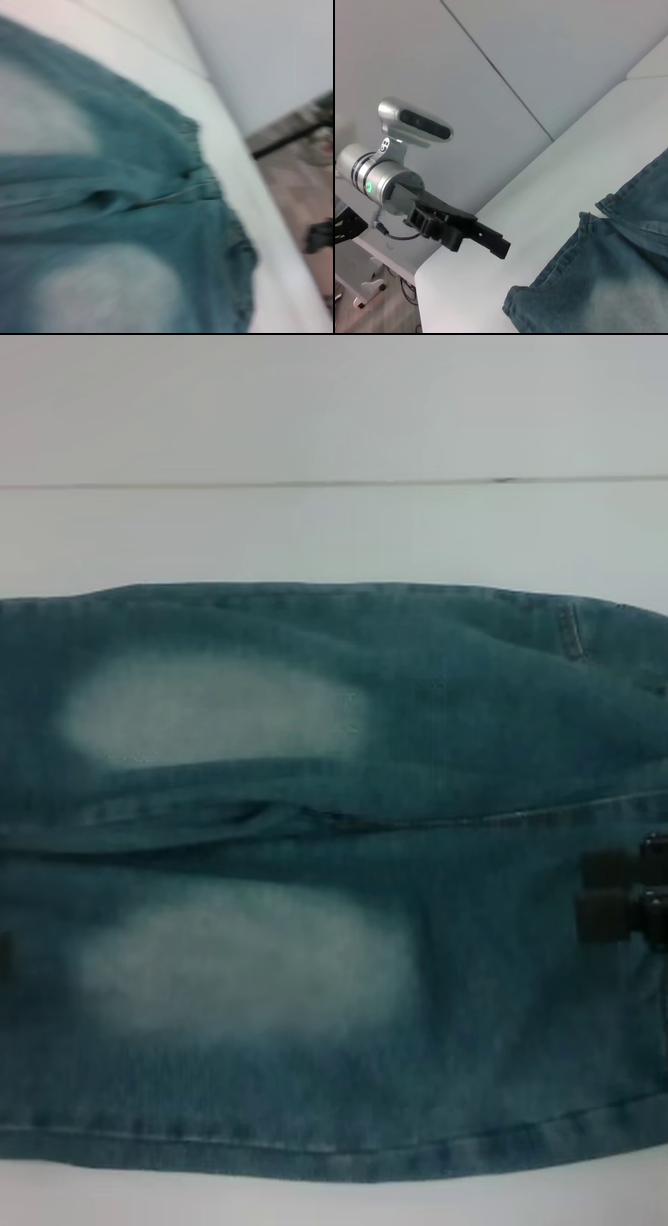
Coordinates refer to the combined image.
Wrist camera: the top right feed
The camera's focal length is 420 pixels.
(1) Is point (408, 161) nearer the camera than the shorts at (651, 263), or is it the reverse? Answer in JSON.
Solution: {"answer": "shorts at (651, 263)"}
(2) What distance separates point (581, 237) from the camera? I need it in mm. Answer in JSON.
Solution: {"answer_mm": 503}
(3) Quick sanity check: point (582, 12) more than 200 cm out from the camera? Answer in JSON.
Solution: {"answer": false}
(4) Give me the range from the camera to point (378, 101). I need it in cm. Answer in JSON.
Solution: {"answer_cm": 78.6}
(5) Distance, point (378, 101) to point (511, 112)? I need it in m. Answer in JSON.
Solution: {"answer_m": 0.260}
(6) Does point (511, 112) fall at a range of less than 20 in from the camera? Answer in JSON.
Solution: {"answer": false}
